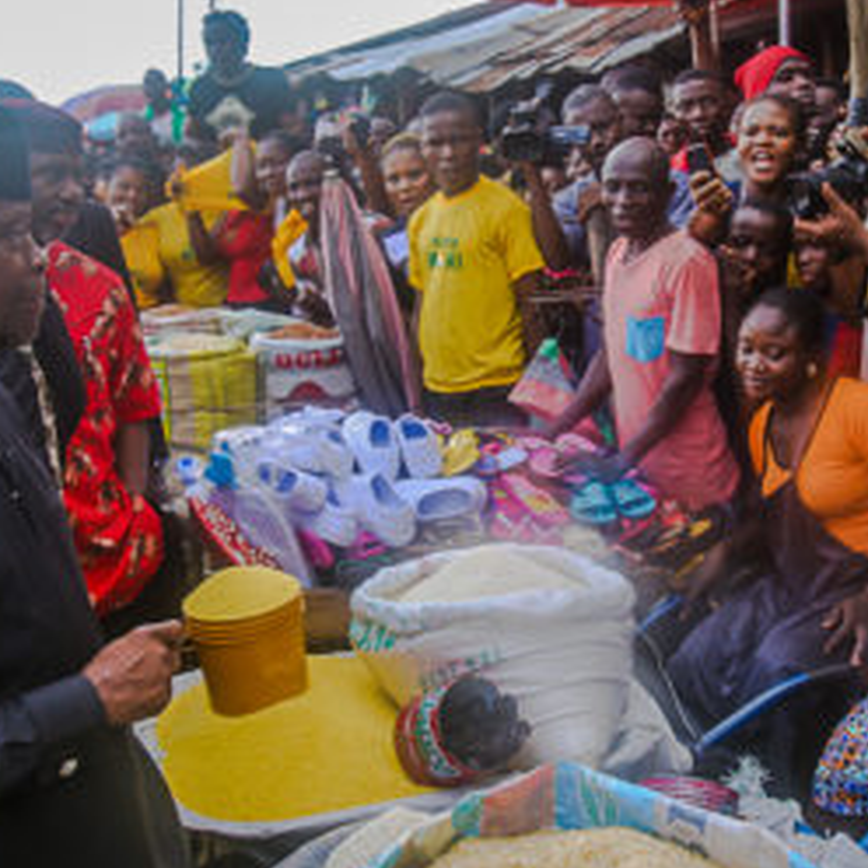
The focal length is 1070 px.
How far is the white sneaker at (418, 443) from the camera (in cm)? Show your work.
Edges: (415, 415), (415, 478)
Actual span across the view ≈ 19.1 cm
Span in the image = 478 - 415 = 63 px
Distance from the camera = focal length · actual span / span in the image = 1070 · 19.1 / 63 = 324.4 cm
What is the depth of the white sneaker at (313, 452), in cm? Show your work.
Edges: (261, 438), (354, 458)
Actual span across the view ≈ 27.8 cm
Span in the image = √((354 - 261)² + (458 - 438)²) = 95 px
Distance from the camera = focal length · actual span / span in the image = 1070 · 27.8 / 95 = 313.1 cm
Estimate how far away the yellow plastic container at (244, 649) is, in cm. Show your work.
Edges: (242, 565), (242, 715)
Actual span across the view ≈ 27.6 cm
Span in the image = 715 - 565 = 150 px
Distance from the camera = focal length · actual span / span in the image = 1070 · 27.6 / 150 = 196.9 cm
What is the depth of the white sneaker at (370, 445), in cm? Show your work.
Edges: (368, 411), (368, 473)
Actual span across the view ≈ 18.8 cm
Span in the image = 473 - 411 = 62 px
Distance from the camera = focal length · actual span / span in the image = 1070 · 18.8 / 62 = 324.5 cm
